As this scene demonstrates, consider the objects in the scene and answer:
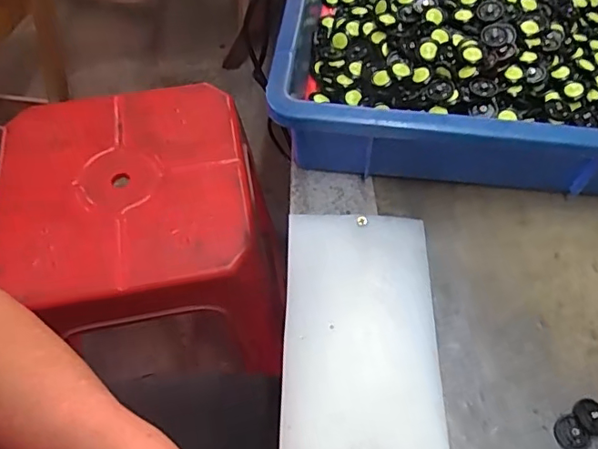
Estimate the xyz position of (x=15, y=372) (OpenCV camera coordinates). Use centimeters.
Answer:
(-14.0, 7.3, 27.1)

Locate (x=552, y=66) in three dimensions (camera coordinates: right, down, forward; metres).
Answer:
(0.190, -0.118, 0.396)

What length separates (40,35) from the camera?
1.307 meters

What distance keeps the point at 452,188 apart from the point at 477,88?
0.073m

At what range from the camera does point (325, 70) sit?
0.427 metres

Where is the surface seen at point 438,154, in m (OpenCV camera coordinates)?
(0.092, -0.046, 0.351)

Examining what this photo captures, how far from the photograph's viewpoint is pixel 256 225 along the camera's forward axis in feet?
2.041

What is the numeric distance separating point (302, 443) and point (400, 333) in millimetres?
87

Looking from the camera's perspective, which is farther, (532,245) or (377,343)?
(532,245)

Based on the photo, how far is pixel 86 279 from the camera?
545 millimetres

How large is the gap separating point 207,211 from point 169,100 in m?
0.165

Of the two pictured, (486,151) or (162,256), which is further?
(162,256)

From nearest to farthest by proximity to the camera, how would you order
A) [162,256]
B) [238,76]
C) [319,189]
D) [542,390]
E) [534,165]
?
[542,390], [534,165], [319,189], [162,256], [238,76]

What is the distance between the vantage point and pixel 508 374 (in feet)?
1.060

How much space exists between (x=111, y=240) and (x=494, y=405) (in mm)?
410

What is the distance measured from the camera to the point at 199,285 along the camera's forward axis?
1.815 ft

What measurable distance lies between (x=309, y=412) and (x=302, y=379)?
0.019 meters

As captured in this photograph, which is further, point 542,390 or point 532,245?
point 532,245

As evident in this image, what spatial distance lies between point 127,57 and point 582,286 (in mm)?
1324

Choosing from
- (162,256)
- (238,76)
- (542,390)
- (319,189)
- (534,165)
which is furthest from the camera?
(238,76)

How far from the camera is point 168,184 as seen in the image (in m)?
0.596

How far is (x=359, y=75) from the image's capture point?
40.6cm

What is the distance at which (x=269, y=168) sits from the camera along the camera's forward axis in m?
1.161
